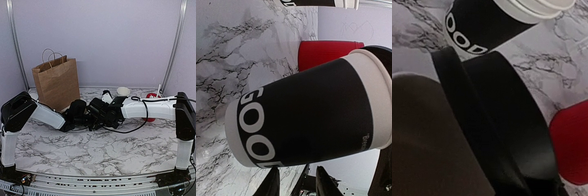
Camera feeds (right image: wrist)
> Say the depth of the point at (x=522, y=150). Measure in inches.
3.6 inches
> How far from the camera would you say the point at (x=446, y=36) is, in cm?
29.5 centimeters
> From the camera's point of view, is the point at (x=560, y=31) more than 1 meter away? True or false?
false
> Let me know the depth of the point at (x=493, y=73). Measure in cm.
10.2 centimeters
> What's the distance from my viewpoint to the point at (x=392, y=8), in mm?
272 millimeters
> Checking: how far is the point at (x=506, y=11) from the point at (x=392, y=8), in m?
0.125 meters
